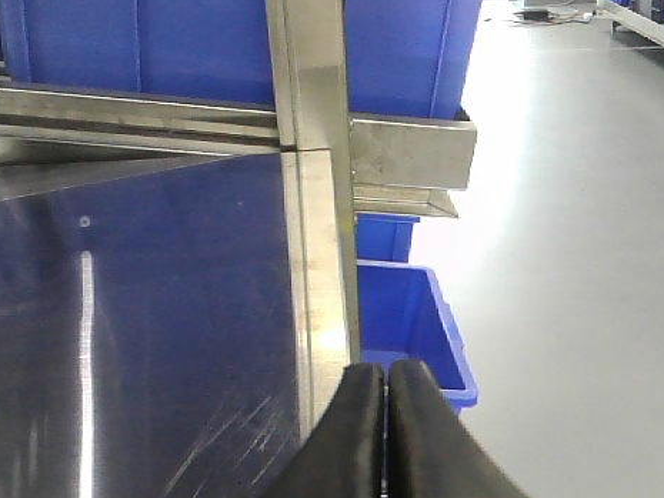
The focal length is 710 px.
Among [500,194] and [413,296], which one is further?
[500,194]

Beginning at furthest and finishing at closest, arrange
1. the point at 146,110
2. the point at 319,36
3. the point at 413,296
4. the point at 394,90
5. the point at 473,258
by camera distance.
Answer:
the point at 473,258 → the point at 413,296 → the point at 394,90 → the point at 146,110 → the point at 319,36

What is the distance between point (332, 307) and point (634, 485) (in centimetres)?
104.3

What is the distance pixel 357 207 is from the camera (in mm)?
758

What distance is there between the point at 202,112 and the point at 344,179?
0.144 meters

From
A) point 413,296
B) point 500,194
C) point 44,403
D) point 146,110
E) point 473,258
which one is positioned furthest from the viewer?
point 500,194

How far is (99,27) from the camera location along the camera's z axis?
67.5 centimetres

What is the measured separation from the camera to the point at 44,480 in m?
0.311

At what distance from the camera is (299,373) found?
0.365 m

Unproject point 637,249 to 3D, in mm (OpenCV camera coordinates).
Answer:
(867, 0, 1963)

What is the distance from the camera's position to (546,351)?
5.174 feet

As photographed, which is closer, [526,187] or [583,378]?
[583,378]

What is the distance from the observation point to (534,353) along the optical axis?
1575 millimetres

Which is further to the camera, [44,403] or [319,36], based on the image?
[319,36]

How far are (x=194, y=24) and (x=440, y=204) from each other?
305 mm

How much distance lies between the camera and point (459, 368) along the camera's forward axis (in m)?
1.042

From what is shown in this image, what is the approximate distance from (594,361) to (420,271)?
1.822 ft

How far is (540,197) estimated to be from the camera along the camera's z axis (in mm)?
2291

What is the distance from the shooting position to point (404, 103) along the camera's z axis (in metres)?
0.718

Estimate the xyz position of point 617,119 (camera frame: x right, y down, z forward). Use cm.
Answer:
(120.4, -55.0, 291.1)

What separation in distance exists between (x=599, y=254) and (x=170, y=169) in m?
1.604

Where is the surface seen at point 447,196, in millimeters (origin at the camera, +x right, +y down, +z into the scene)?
(126, -58, 763)
